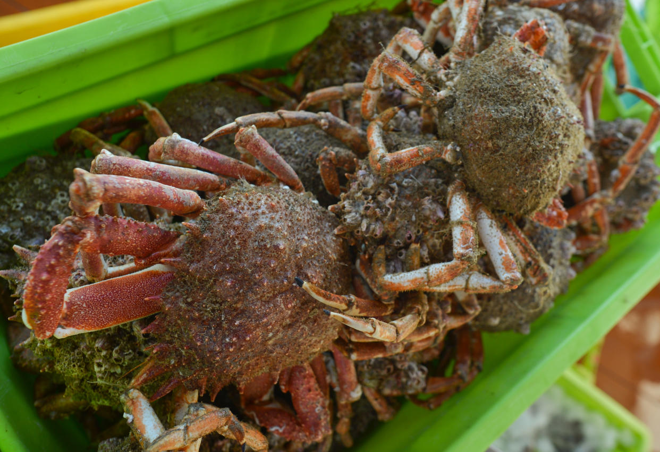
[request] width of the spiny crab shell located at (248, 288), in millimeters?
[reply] Roughly 147 millimeters
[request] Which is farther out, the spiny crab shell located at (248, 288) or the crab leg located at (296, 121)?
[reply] The crab leg
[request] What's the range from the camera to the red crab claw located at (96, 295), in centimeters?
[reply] Roughly 45.2 centimeters
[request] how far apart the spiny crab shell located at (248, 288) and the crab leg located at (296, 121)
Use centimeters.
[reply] Roughly 15.0 centimeters
